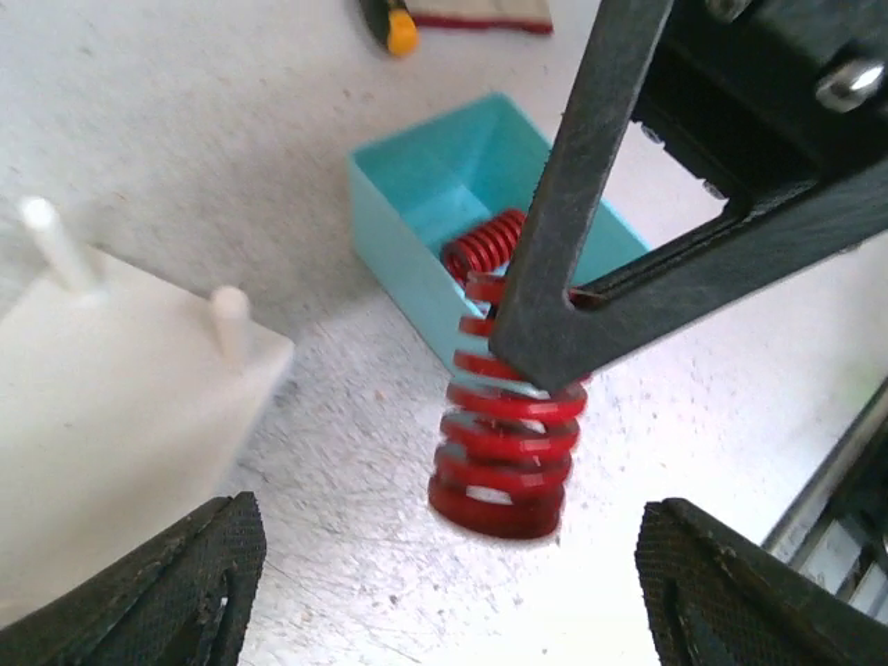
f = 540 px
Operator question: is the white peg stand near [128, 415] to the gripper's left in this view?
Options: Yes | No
Yes

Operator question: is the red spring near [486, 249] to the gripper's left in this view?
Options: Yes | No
No

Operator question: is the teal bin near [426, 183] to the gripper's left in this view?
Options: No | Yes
Yes

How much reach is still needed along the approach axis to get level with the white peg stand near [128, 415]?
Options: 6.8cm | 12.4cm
12.4cm

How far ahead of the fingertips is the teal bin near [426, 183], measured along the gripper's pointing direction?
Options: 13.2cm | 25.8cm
25.8cm

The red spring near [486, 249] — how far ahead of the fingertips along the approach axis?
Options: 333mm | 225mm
225mm

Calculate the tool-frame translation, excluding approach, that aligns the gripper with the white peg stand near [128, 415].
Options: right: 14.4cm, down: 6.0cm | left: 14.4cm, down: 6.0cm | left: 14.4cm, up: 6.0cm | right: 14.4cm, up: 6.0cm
left: 14.4cm, down: 6.0cm

